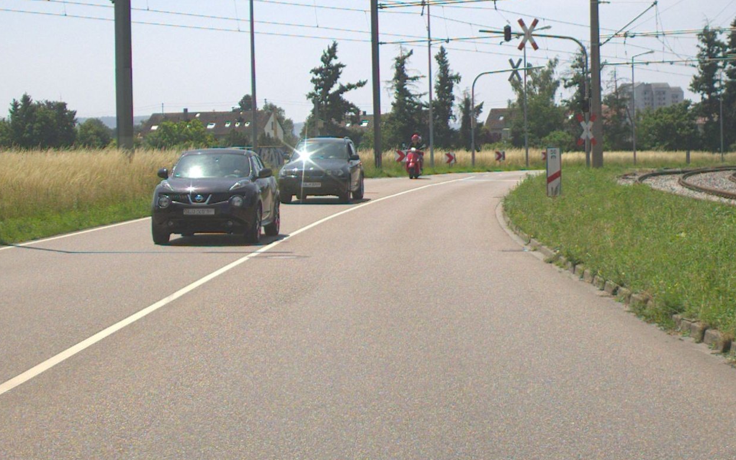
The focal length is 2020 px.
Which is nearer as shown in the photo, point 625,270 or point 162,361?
point 162,361

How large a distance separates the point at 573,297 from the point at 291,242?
12258mm

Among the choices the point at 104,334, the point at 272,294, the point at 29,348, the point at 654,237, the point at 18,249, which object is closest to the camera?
the point at 29,348

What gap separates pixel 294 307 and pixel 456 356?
16.1ft

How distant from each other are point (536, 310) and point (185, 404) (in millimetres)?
8047

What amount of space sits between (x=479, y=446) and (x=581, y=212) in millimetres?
24968

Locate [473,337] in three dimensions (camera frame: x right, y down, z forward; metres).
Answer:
(0.90, 0.92, 17.34)

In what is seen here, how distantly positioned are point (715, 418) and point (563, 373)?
249cm

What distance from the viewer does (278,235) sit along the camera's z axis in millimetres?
34070

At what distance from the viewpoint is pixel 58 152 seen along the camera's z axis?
173 ft

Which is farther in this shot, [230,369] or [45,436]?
[230,369]

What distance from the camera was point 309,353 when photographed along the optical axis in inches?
630

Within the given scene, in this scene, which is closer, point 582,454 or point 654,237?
point 582,454

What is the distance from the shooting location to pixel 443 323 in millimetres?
18665

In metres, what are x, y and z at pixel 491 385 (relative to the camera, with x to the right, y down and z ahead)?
(0.85, 1.07, 13.98)

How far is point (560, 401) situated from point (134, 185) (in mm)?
36649

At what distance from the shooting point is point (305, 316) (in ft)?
63.0

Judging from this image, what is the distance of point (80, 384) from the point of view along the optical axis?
13907 mm

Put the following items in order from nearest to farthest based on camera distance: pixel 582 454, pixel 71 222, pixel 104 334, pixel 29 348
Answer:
1. pixel 582 454
2. pixel 29 348
3. pixel 104 334
4. pixel 71 222

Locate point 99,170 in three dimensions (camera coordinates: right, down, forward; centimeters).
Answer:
(-650, -142, 4906)

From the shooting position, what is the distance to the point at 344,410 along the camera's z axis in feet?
40.7

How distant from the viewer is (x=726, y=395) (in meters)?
13.4

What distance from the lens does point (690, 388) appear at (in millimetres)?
13888
